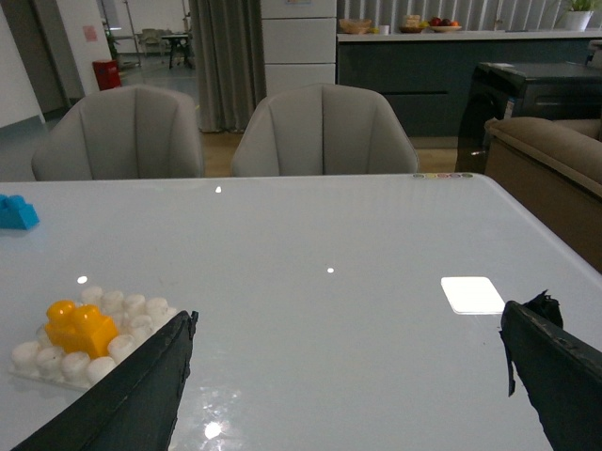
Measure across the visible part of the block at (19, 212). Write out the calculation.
Real span ≈ 6.1 cm
Endpoints: (19, 195), (19, 228)
Apparent span = 228 − 195 = 33 px
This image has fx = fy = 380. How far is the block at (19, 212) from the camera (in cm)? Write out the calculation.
Distance from the camera = focal length × real span / apparent span = 380 × 6.1 / 33 = 70.2 cm
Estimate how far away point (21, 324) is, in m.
0.465
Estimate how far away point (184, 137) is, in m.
0.961
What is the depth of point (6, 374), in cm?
39.9
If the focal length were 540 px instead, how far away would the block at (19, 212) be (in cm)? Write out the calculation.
Distance from the camera = focal length × real span / apparent span = 540 × 6.1 / 33 = 99.8 cm
